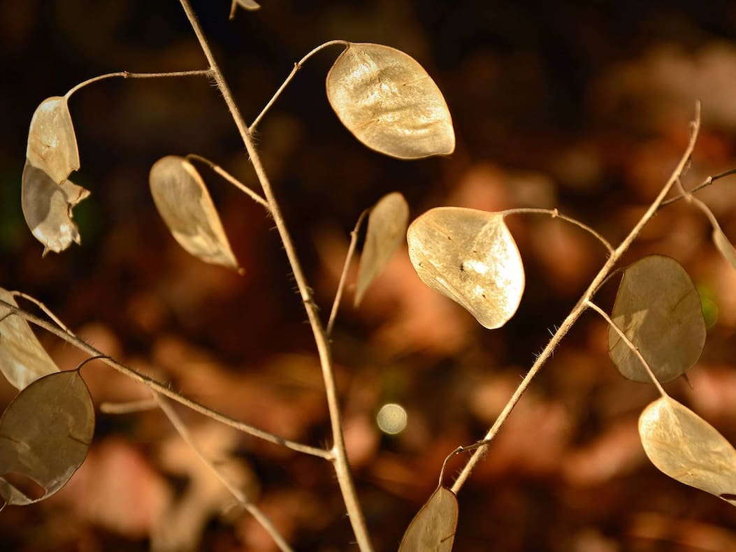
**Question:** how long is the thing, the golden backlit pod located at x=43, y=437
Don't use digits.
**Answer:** Four centimetres.

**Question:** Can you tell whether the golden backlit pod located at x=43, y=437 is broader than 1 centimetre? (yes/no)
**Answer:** Yes.

